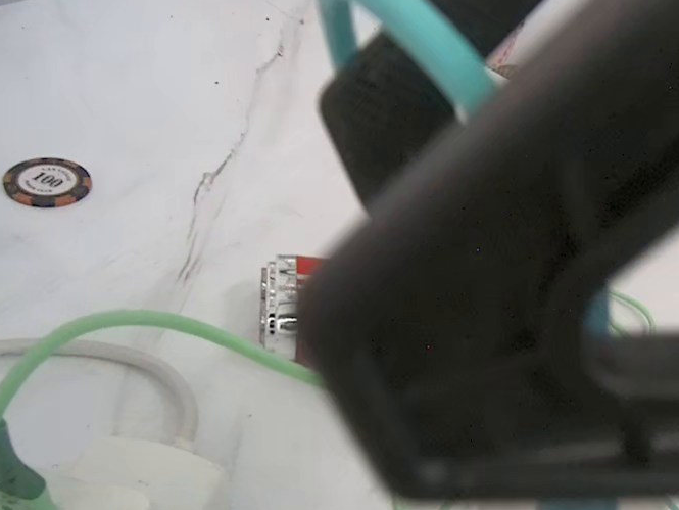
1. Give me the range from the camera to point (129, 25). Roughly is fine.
That's 610mm.
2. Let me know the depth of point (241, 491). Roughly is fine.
Roughly 318mm.
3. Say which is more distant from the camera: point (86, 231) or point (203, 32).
Point (203, 32) is further.
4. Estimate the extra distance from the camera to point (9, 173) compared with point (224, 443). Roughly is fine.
Roughly 129mm.
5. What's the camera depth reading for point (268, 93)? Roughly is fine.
Roughly 565mm from the viewpoint.
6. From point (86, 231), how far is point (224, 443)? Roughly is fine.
Around 153mm, point to point.
